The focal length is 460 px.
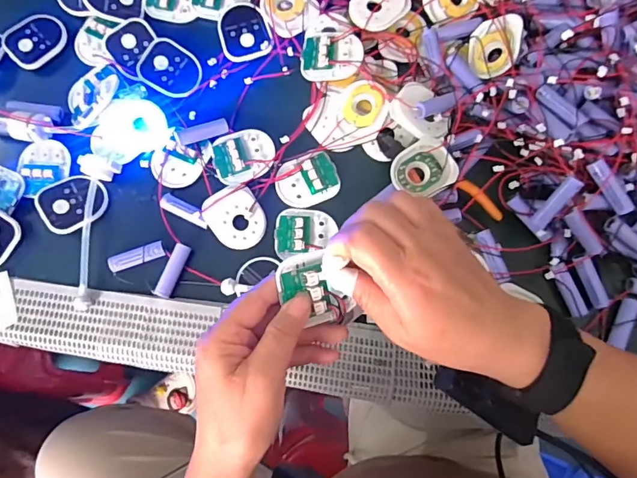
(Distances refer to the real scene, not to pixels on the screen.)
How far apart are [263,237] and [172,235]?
8.4cm

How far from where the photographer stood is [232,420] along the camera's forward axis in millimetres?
260

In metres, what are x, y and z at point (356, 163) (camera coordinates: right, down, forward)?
(0.037, -0.073, 0.446)

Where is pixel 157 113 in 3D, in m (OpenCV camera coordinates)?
(-0.152, -0.119, 0.438)

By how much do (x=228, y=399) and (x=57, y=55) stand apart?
1.314 ft

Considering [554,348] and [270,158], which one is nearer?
[554,348]

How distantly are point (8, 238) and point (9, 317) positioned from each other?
0.072 metres

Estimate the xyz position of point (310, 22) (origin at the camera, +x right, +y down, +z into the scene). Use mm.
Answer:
(-8, -214, 457)

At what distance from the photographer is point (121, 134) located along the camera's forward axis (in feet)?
1.427

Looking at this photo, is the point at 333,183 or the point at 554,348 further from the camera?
the point at 333,183

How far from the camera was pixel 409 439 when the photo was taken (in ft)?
1.630

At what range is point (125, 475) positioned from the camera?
527 mm

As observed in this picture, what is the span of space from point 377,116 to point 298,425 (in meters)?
0.492

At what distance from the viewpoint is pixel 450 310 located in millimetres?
260

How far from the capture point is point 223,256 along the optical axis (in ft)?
1.392

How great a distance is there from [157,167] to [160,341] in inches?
6.39

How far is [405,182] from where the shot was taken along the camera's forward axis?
0.413 metres

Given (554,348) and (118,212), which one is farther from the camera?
(118,212)

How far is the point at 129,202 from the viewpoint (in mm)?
446

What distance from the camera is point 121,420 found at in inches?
21.78

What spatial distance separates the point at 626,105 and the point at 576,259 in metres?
0.134
